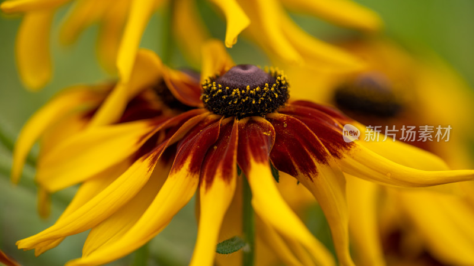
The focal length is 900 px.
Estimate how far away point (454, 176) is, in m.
0.17
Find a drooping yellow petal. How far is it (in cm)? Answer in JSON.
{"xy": [98, 204], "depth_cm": 17.6}
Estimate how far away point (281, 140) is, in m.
0.18
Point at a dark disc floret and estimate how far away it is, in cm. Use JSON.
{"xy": [246, 91], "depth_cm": 19.1}
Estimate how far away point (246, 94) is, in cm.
19.1
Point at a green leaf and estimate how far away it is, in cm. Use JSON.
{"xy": [230, 245], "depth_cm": 17.9}
